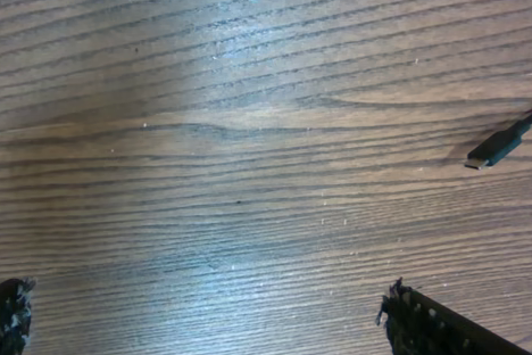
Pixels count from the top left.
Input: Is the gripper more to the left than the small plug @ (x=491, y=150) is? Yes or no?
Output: Yes
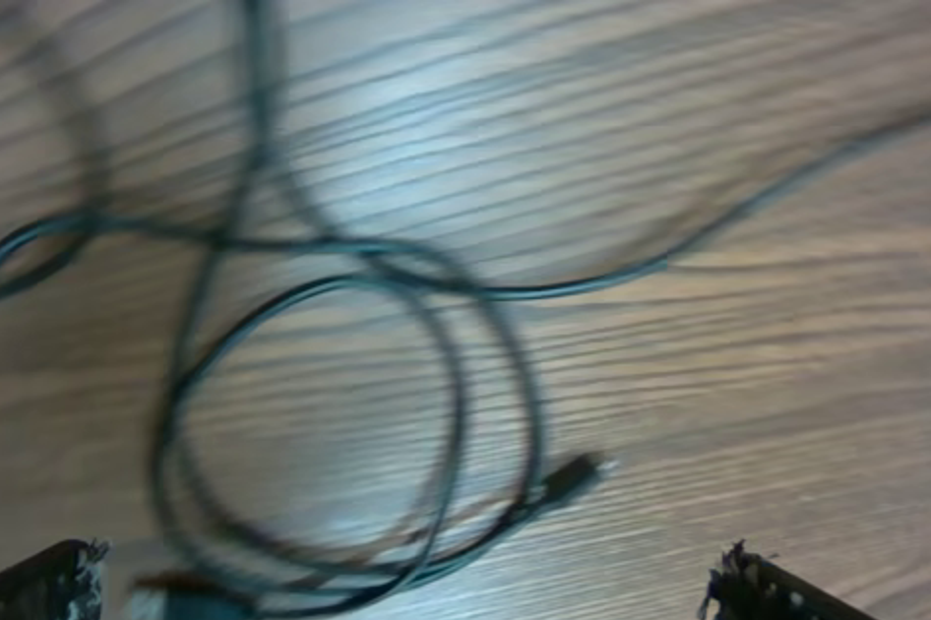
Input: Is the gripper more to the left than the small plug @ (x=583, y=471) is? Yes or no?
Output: Yes
